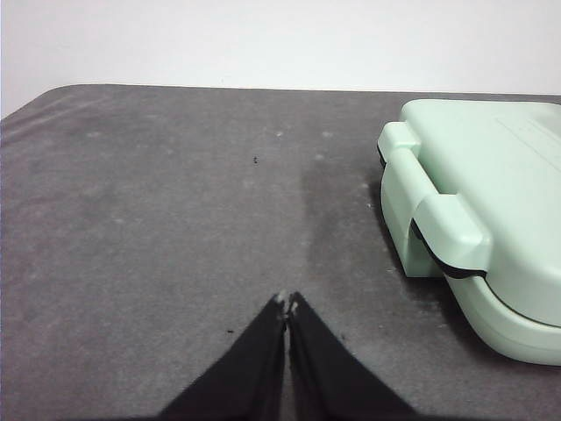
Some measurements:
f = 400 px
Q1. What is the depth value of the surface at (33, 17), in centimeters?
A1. The depth is 61.8 cm.

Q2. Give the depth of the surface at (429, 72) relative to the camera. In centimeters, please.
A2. Around 68.4 cm.

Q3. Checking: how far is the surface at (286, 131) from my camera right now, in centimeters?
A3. The surface at (286, 131) sits about 53.3 cm away.

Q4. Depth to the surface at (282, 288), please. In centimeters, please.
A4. The surface at (282, 288) sits about 28.9 cm away.

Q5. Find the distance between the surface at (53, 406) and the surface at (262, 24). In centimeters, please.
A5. That's roughly 58.9 cm.

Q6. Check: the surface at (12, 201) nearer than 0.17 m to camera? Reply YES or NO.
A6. NO

